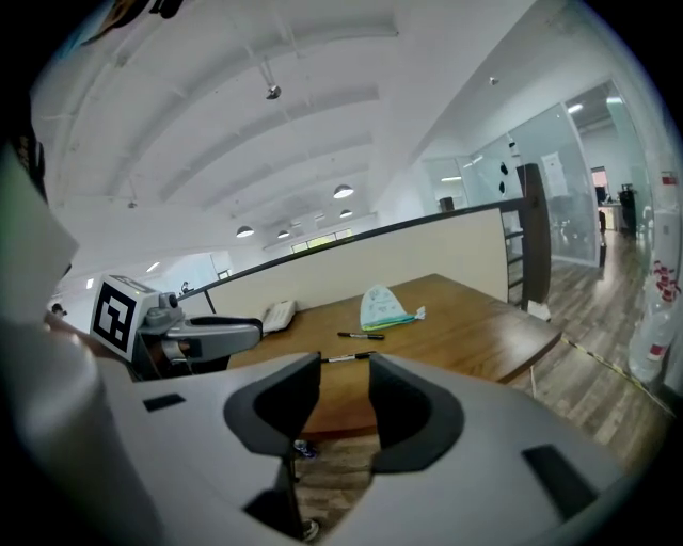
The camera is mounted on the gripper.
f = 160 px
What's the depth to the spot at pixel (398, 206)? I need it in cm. roughly 399.4 cm
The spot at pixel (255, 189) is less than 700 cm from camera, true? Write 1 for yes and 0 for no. 1
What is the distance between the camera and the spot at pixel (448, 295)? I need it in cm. roughly 48.9 cm
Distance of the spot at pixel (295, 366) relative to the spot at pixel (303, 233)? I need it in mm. roughly 5999 mm
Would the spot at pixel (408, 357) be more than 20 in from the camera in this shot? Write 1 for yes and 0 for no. 0
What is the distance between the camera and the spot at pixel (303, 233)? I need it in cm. roughly 570.0 cm
